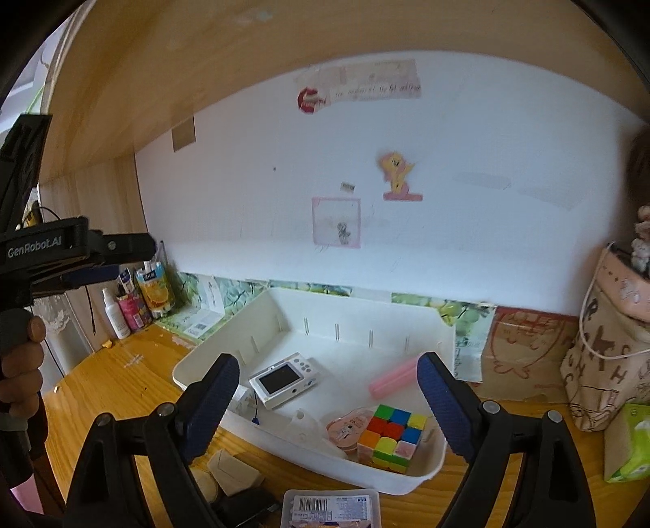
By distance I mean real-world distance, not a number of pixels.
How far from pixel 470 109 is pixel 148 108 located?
0.465 meters

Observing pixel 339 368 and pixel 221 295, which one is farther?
pixel 221 295

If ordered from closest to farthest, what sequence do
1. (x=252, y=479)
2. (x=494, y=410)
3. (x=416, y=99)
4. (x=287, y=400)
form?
(x=494, y=410), (x=252, y=479), (x=416, y=99), (x=287, y=400)

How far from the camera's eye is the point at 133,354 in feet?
1.325

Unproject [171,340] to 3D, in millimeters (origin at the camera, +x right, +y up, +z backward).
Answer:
(-334, -114, -448)

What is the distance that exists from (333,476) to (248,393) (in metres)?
0.152

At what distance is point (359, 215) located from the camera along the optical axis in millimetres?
316

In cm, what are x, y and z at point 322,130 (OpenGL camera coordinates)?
(-0.9, 20.3, -28.0)

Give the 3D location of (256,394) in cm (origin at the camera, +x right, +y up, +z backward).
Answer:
(-9.7, -14.3, -30.5)

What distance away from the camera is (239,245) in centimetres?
42.2

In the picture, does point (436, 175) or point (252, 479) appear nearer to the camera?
point (252, 479)

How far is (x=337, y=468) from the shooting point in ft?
0.581

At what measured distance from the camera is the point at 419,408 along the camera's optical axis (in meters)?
0.274

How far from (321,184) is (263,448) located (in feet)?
1.105

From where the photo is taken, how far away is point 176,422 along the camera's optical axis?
62mm

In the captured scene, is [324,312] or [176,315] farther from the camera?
[176,315]

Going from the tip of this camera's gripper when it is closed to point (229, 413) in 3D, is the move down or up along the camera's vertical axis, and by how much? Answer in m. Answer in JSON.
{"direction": "down", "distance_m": 0.083}

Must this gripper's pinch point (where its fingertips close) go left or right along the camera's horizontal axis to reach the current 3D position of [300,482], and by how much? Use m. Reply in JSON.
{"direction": "left", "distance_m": 0.031}

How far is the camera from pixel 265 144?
317mm

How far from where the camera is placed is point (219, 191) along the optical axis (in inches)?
15.25

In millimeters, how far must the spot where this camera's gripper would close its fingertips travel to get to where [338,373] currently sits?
238

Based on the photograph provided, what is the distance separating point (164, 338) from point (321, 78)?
1.831 feet

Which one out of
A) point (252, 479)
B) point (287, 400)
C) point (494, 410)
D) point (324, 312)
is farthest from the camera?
point (324, 312)

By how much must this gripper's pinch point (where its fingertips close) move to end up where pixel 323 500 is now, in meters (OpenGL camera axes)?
(-0.006, -0.151, -0.033)

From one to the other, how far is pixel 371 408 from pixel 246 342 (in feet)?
0.703

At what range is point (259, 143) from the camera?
31.9 cm

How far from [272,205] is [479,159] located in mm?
292
